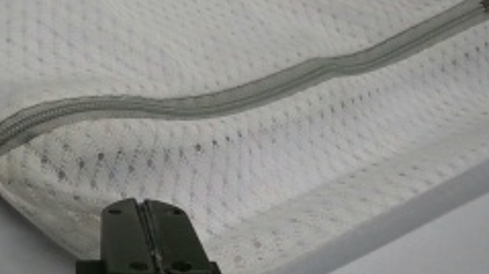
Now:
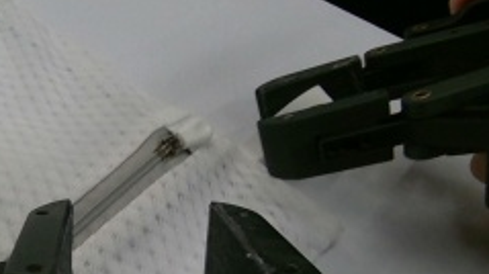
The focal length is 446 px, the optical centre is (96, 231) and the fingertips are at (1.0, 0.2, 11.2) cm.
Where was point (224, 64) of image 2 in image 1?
out of view
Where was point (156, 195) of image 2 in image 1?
[460, 43]
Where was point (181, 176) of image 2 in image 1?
[488, 31]
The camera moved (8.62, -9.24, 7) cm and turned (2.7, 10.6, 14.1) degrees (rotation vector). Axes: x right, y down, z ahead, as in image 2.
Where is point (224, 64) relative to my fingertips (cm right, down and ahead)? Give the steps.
In image 1: out of view, so can't triangulate
Estimated depth ≈ 24.3 cm
Right of the camera = (x − centre x) × depth ÷ focal length = (224 − 96) × 24.3 ÷ 446 = 7.0 cm
Down from the camera = (y − centre y) × depth ÷ focal length = (64 − 231) × 24.3 ÷ 446 = -9.1 cm
Offset = (right, down, depth) − fingertips = (7.0, -9.1, 24.3) − (1.0, 0.2, 11.2) = (6.0, -9.3, 13.1) cm
Between the fingers? no
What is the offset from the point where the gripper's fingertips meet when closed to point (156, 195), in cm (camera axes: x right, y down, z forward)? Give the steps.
In image 1: (460, 43)
Lens distortion: small
Corrected for the turn = (460, 43) rotated by (-2.7, -10.6, -14.1) degrees = (290, 23)
Parallax in y = 23 − 195 = -172 px
Pixels from centre = 23 − 231 = -208 px
Depth = (focal length × move down − pixels from centre × move ahead) ÷ parallax = (446 × (-9.24) − (-208) × 7) ÷ (-172) = (-4121.04 − (-1456)) ÷ (-172) = -2665.04 ÷ (-172) = 15.5 cm
Right of the camera = (x − centre x) × depth ÷ focal length = (156 − 96) × 15.5 ÷ 446 = 2.1 cm
Down from the camera = (y − centre y) × depth ÷ focal length = (195 − 231) × 15.5 ÷ 446 = -1.3 cm
Offset = (right, down, depth) − fingertips = (2.1, -1.3, 15.5) − (1.0, 0.2, 11.2) = (1.1, -1.5, 4.3) cm
Between the fingers? no
